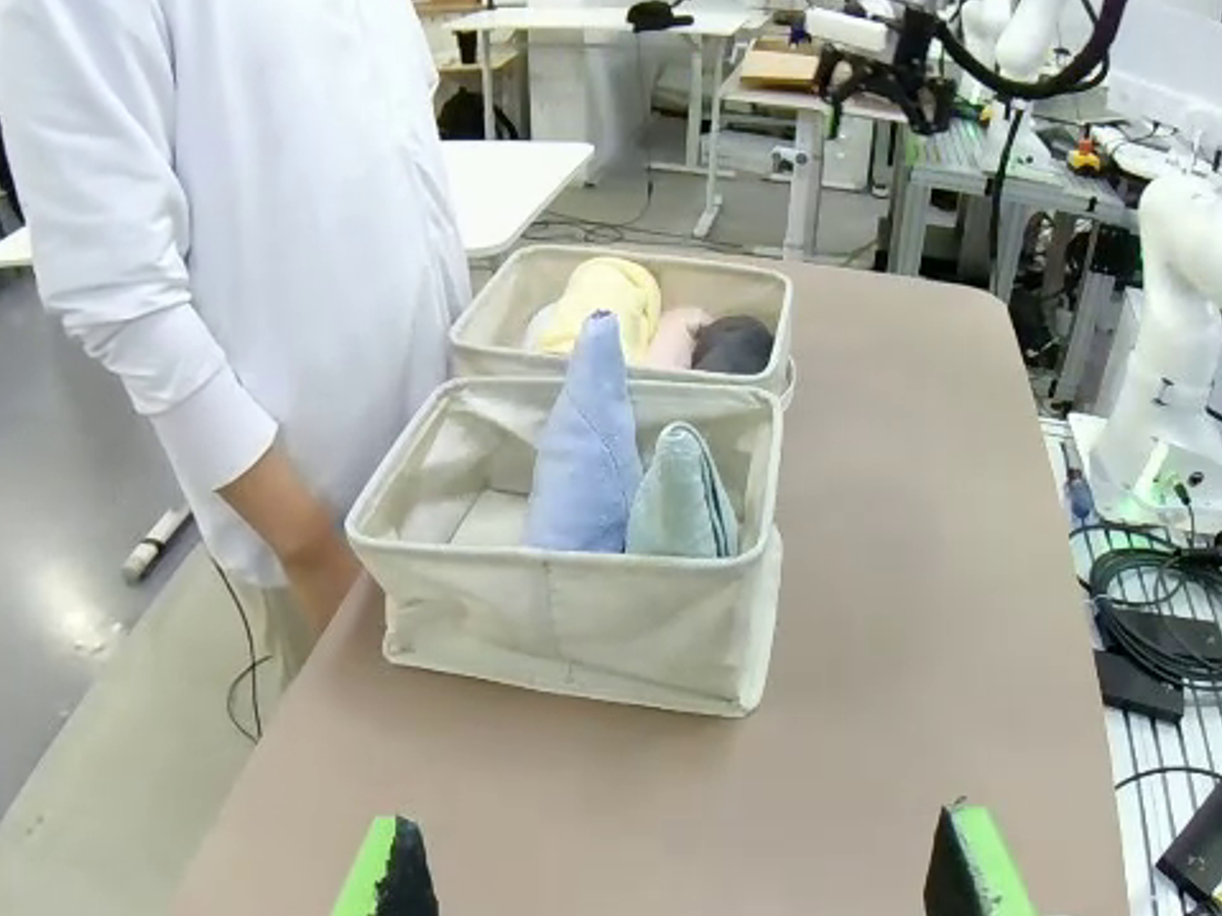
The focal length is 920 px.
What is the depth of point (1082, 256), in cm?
251.9
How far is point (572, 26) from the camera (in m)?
3.496
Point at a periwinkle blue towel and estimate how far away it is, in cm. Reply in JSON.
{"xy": [590, 470], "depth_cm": 62.9}
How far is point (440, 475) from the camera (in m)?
0.744
